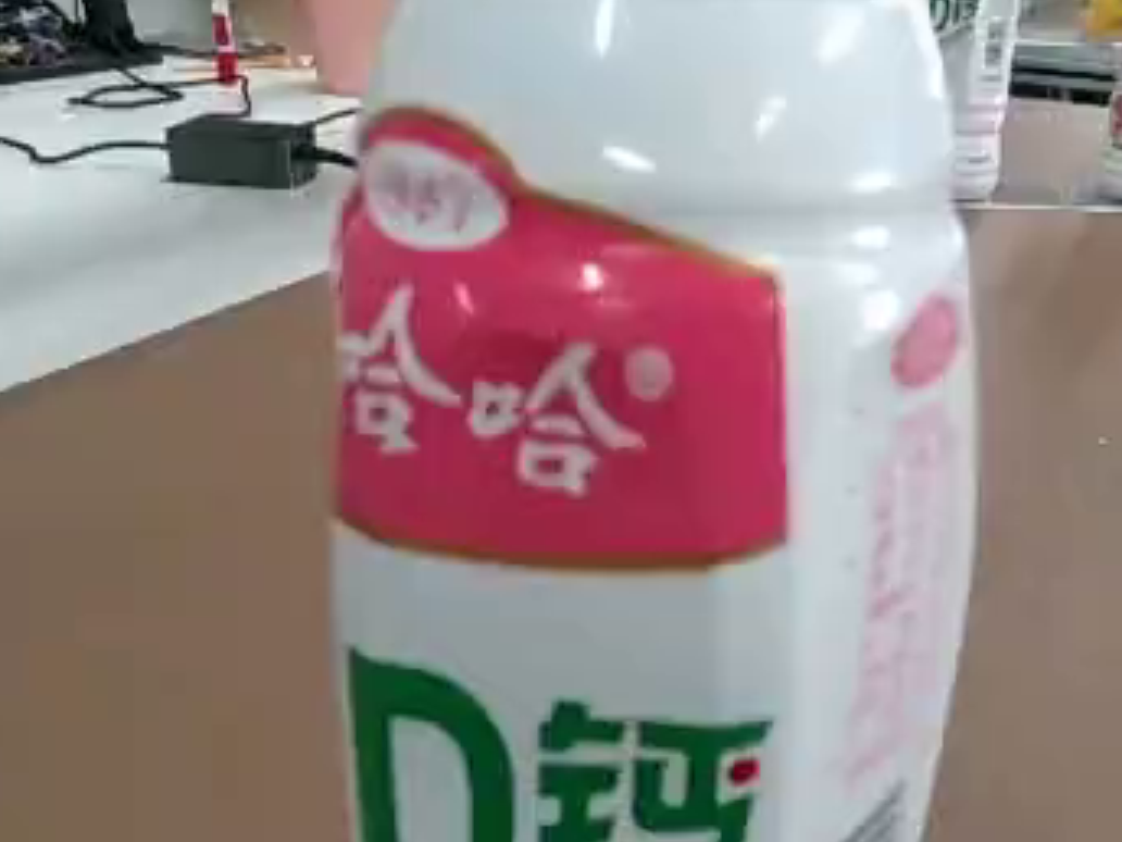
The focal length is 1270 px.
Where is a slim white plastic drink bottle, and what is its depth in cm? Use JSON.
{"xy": [653, 540], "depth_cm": 8.3}
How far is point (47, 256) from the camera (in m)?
0.64
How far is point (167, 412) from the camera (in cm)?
45.7
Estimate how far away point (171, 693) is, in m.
0.30
